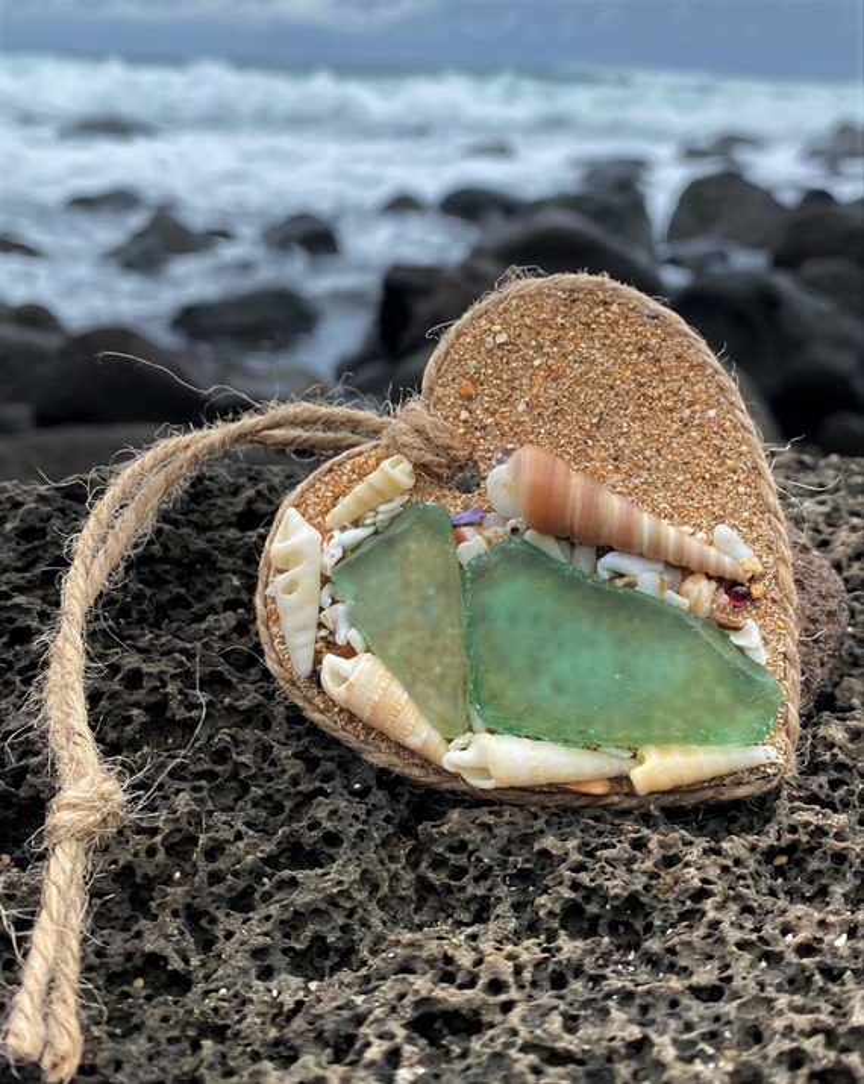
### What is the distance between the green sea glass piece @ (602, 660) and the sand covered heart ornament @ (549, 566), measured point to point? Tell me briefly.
Around 1.8 centimeters.

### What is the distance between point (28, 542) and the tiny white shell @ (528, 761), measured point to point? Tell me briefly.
Around 10.0 centimeters.

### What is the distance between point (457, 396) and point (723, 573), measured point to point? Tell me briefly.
Around 5.1 centimeters.

